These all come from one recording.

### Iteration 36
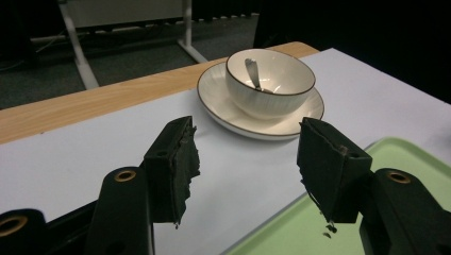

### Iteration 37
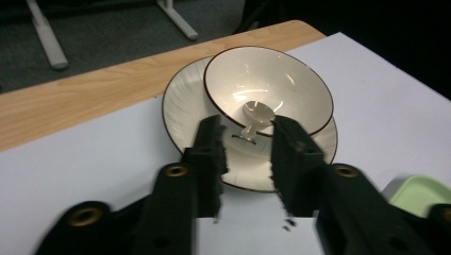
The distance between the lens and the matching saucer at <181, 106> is 23.7 cm.
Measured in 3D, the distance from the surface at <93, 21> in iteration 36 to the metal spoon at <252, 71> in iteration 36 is 149.7 cm.
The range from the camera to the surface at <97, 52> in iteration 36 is 168.6 cm.
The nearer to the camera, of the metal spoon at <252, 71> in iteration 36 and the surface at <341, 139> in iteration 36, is the surface at <341, 139> in iteration 36.
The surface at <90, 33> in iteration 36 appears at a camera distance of 180.5 cm.
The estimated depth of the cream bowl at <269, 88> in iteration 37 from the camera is 24.1 cm.
